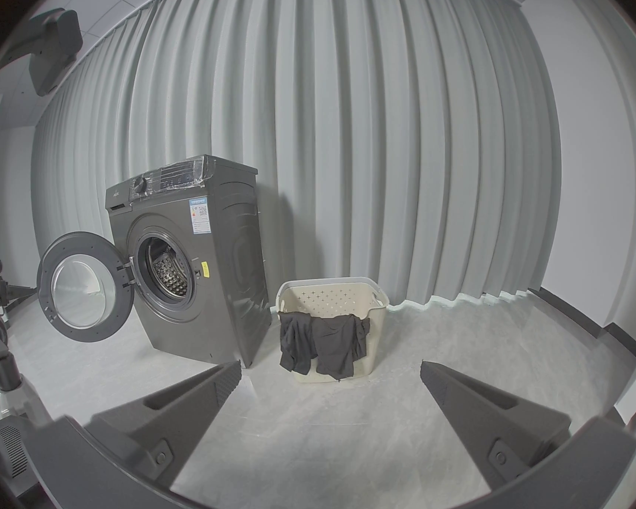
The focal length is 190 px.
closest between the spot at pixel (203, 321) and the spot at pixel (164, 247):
the spot at pixel (203, 321)
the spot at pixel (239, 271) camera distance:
28.9 inches
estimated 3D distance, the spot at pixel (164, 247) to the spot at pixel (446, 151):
63.7 inches
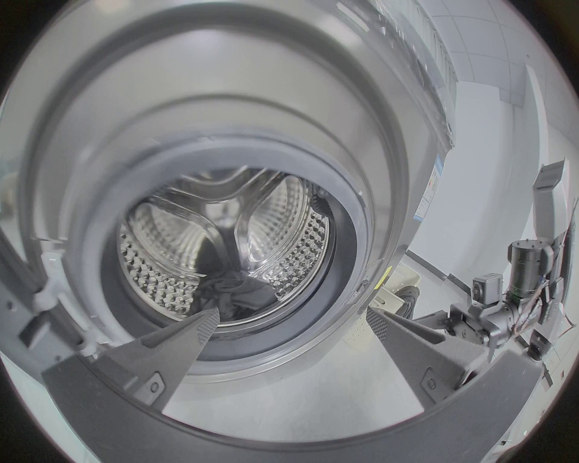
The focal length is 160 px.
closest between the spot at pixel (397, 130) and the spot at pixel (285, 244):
the spot at pixel (397, 130)
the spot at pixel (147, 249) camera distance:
12.3 inches
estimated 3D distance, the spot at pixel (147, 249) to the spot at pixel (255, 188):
12.9 inches
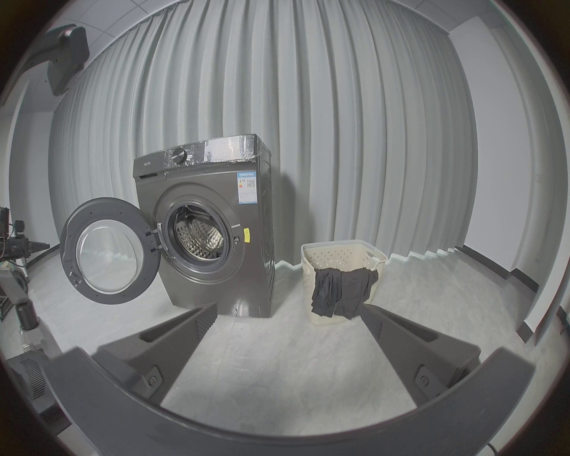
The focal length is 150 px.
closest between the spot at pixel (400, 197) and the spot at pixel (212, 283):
the spot at pixel (212, 283)
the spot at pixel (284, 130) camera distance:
37.3 inches
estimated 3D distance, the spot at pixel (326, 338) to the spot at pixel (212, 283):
23.5 inches
